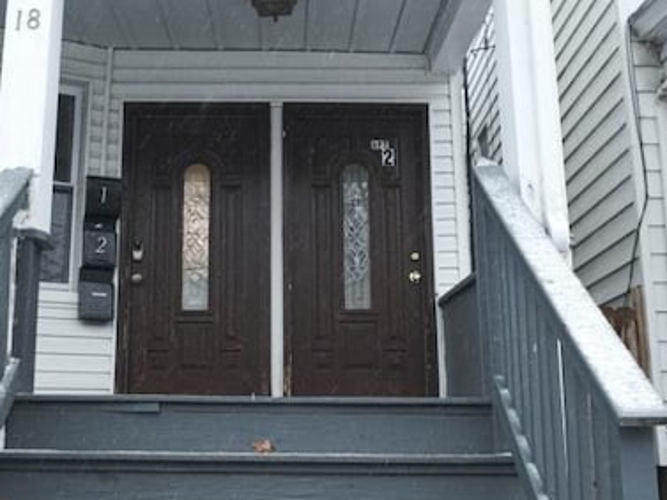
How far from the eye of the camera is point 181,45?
5.36 m

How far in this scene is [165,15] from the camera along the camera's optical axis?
498 centimetres

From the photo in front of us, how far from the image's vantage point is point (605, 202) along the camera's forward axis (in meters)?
5.07

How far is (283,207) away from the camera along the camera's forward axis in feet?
17.5

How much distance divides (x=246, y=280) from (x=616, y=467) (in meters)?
3.50

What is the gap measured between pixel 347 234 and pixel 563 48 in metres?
1.88

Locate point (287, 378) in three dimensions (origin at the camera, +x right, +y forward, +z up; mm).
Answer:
(-262, 5142, -732)

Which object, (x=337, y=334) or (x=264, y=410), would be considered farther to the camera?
(x=337, y=334)

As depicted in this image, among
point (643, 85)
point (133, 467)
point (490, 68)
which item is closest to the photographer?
point (133, 467)

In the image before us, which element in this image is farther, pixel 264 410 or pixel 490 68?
pixel 490 68

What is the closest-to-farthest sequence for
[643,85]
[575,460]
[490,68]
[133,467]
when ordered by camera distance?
[575,460] < [133,467] < [643,85] < [490,68]

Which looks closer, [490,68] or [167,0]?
[167,0]

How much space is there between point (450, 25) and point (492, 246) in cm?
207

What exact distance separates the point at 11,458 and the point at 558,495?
5.38ft

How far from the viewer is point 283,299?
5.20 metres

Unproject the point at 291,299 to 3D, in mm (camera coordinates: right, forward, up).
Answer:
(-245, 5222, -285)

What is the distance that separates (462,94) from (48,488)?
12.2 feet

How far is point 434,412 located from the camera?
10.5ft

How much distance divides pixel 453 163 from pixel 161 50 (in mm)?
1867

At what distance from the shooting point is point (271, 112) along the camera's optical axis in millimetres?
5427

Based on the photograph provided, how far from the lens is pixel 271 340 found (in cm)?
517

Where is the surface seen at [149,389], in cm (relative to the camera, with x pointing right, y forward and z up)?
(-104, 508, -79)

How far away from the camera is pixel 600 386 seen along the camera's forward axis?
6.55 feet
